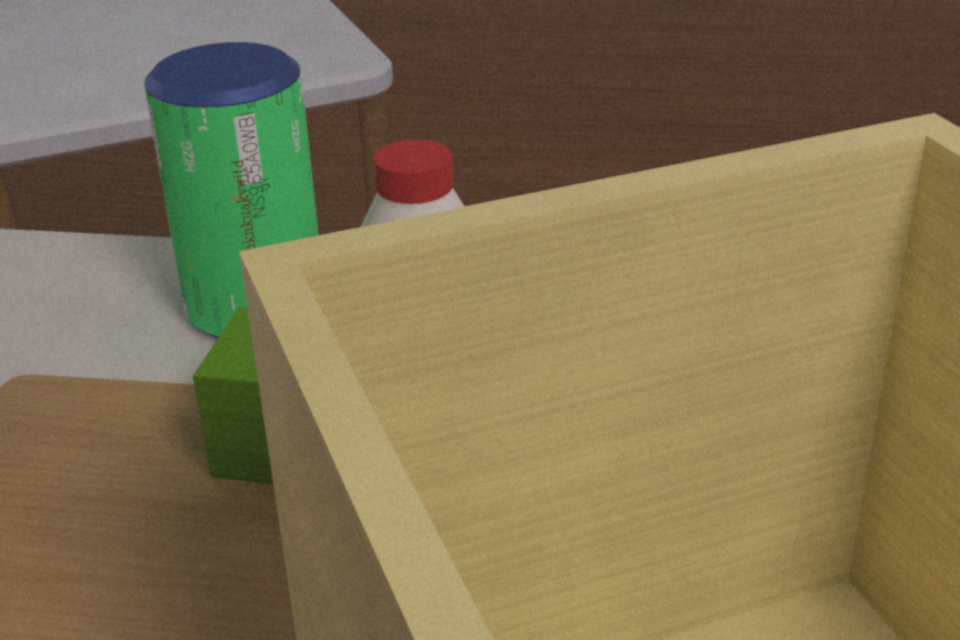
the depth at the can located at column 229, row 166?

21.0 inches

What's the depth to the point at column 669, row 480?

15.1 inches

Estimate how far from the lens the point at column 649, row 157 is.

84.9 inches

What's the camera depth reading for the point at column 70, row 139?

46.9 inches

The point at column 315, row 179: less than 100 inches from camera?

Yep

